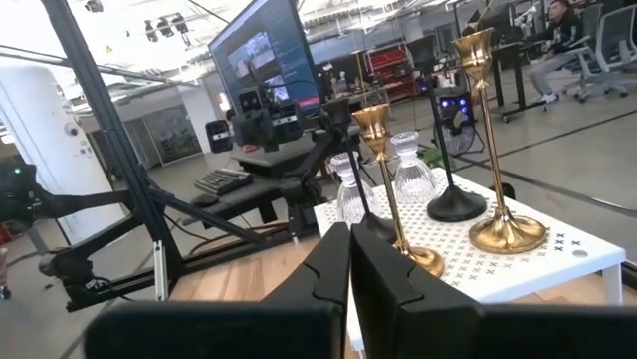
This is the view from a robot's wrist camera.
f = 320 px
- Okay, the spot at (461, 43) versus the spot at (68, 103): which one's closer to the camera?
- the spot at (461, 43)
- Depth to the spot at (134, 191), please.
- 772 mm
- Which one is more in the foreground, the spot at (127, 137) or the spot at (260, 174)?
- the spot at (127, 137)
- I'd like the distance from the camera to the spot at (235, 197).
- 1189 mm
